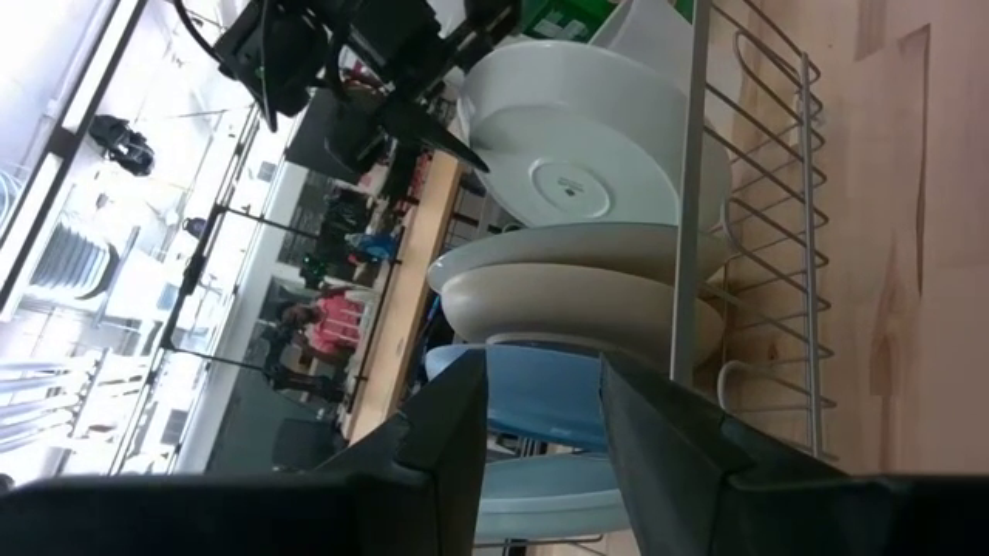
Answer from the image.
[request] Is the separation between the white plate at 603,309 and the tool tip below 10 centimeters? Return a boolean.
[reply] False
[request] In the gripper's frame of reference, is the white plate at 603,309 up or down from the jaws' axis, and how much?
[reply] Down by 4.9 centimeters
